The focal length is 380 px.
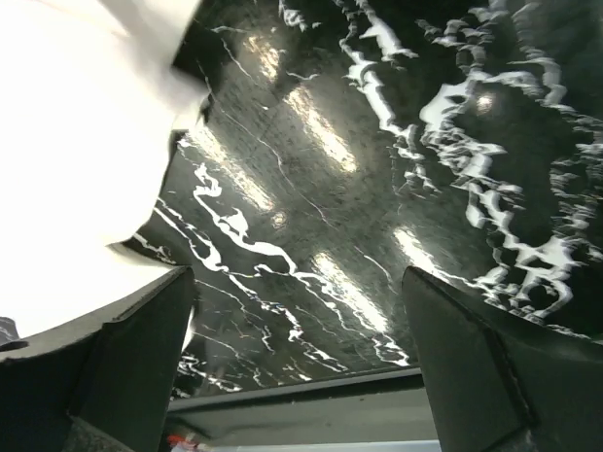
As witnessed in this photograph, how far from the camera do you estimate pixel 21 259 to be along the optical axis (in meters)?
0.315

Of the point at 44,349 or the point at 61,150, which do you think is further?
the point at 61,150

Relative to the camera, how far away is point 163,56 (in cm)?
17.3

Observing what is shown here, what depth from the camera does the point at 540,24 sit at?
139 millimetres

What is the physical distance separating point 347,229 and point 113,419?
0.539ft

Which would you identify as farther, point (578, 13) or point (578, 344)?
point (578, 13)

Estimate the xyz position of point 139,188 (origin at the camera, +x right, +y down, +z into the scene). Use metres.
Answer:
(-0.100, -0.023, 0.234)

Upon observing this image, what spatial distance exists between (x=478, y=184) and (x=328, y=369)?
0.241m

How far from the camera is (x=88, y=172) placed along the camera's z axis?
0.231 meters

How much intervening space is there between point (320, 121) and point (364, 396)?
1.001ft

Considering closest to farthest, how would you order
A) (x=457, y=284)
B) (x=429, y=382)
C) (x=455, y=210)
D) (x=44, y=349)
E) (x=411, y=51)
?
(x=44, y=349), (x=429, y=382), (x=411, y=51), (x=455, y=210), (x=457, y=284)

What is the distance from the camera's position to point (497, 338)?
0.081 meters

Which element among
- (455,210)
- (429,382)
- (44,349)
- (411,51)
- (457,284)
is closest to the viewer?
(44,349)

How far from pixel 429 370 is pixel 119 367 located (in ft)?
0.300

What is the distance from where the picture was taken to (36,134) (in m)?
0.218

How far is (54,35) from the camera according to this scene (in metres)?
0.172

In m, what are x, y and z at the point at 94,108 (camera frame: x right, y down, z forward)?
(-0.108, -0.061, 0.197)

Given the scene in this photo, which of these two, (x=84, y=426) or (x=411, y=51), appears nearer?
(x=84, y=426)

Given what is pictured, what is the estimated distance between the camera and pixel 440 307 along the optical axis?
0.112 meters

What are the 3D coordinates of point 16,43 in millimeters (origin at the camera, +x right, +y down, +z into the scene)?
(-135, -87, 179)

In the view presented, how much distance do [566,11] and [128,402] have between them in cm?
18.8

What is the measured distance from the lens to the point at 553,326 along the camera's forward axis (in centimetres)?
25.7

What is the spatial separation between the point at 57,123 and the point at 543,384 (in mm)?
243
